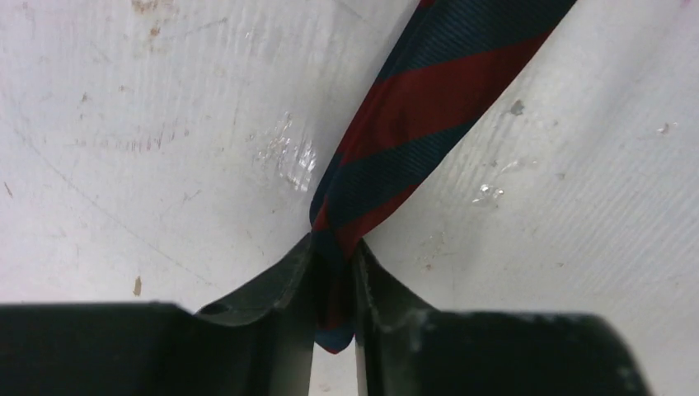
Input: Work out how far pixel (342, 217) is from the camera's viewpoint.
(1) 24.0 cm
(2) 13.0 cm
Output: 2
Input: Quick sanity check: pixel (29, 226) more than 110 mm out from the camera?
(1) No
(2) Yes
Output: 2
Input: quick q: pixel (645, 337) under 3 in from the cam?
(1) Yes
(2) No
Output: 2
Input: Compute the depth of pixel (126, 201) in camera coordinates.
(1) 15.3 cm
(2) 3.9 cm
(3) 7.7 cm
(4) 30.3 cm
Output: 1
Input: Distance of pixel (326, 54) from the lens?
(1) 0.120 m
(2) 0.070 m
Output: 1
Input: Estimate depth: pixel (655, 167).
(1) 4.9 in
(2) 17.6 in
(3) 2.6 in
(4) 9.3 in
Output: 1
